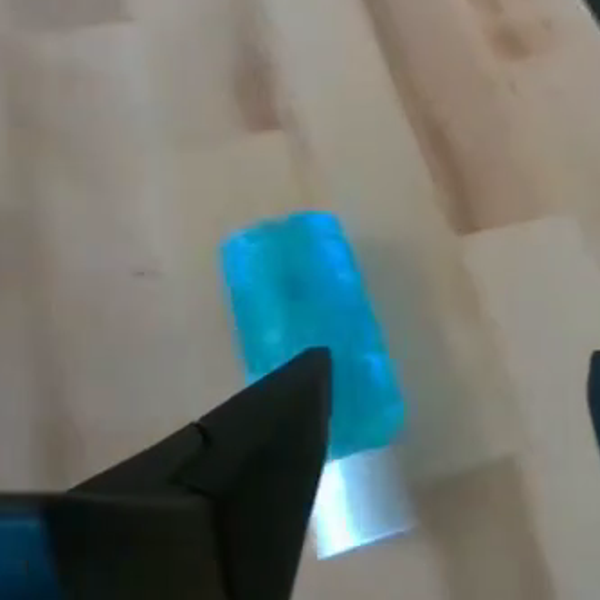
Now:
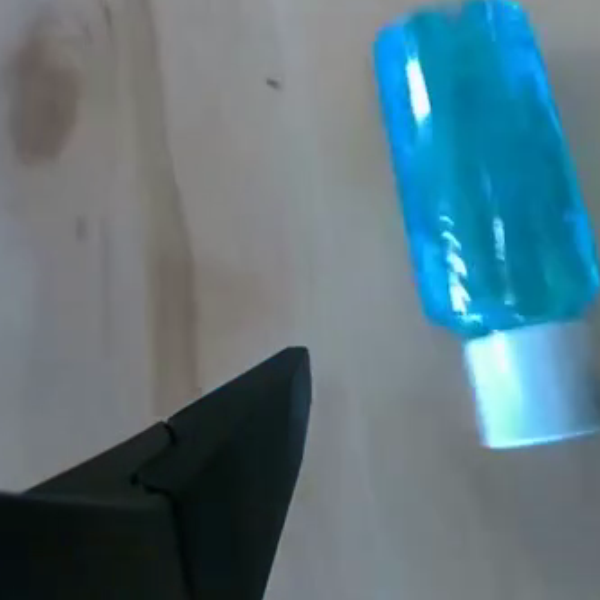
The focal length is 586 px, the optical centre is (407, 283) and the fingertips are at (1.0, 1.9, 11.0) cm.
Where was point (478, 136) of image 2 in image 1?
[304, 310]
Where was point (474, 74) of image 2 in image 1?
[298, 266]
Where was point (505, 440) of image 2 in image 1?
[344, 543]
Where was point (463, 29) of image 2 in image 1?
[289, 235]
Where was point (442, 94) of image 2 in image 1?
[274, 283]
